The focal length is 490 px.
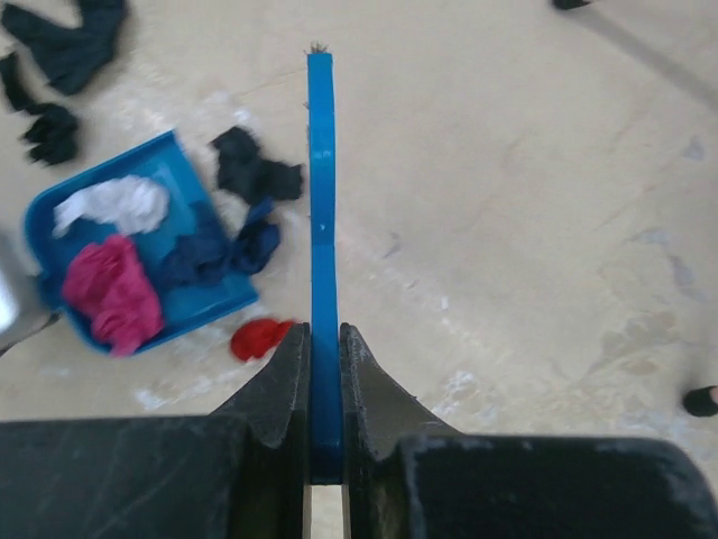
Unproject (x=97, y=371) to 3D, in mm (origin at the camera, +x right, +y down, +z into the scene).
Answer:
(-190, 74, 340)

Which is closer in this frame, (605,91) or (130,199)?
(130,199)

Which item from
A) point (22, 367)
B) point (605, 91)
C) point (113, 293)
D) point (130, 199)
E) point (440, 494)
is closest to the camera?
point (440, 494)

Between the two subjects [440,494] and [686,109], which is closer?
[440,494]

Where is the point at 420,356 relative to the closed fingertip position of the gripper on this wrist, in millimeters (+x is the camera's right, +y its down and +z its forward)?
(54, 35, 209)

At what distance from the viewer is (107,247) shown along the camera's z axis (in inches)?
11.57

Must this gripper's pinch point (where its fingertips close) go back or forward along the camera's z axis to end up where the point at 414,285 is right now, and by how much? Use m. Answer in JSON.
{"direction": "forward", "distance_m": 0.208}

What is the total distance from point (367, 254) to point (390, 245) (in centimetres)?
1.8

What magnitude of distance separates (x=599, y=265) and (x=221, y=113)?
29.5 cm

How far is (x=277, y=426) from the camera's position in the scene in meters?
0.075

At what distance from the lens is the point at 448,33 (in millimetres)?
353

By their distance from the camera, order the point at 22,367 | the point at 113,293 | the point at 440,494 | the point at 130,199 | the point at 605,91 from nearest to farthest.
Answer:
the point at 440,494 < the point at 113,293 < the point at 130,199 < the point at 22,367 < the point at 605,91

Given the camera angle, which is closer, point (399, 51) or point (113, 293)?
point (113, 293)

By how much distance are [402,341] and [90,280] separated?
21.2 cm

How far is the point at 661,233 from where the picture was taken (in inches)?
14.50

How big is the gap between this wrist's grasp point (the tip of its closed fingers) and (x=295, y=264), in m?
0.206

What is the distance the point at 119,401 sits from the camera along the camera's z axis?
341mm

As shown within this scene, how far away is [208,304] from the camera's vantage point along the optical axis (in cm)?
33.8

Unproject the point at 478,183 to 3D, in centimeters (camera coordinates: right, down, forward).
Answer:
(8.5, -6.2, 35.7)

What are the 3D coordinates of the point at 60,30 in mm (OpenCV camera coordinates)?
(-203, -162, 318)

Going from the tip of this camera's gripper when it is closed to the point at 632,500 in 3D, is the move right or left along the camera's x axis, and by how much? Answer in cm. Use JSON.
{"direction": "right", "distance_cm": 2.9}

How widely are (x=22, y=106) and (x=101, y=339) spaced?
0.170 meters

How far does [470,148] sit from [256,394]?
30.4 cm

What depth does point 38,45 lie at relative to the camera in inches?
12.50

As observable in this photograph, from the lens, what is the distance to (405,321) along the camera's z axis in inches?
13.99

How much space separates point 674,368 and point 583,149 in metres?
0.176

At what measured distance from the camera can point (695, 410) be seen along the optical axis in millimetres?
362
